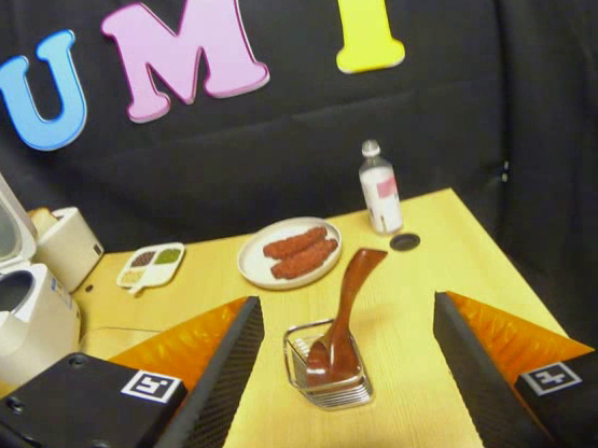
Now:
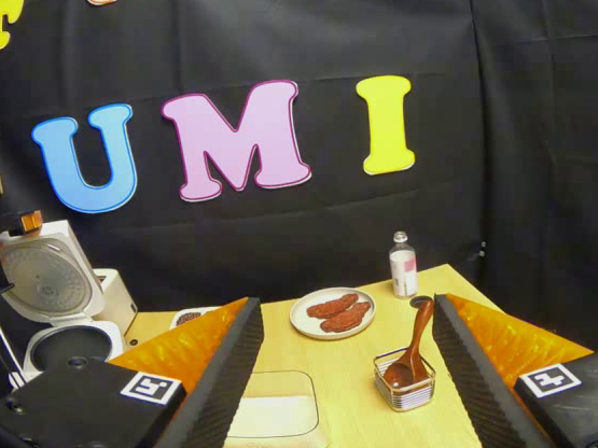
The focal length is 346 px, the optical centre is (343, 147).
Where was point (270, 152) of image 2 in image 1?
[219, 54]
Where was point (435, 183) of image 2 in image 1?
[436, 84]
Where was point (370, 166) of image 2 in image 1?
[345, 62]
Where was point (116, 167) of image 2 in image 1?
[66, 96]
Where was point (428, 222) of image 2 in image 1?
[431, 134]
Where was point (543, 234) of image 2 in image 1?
[578, 156]
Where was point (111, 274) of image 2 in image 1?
[70, 212]
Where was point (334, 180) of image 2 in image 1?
[301, 81]
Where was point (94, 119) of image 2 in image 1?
[41, 51]
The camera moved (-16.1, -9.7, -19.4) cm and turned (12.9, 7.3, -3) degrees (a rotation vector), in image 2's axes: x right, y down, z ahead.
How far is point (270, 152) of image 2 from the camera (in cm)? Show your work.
Match in image 1: (219, 54)
Lens distortion: too large to triangulate
Depth by eye ≈ 88.8 cm
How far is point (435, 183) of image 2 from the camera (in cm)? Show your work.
Match in image 1: (436, 84)
Lens distortion: too large to triangulate
Depth by eye ≈ 103.0 cm
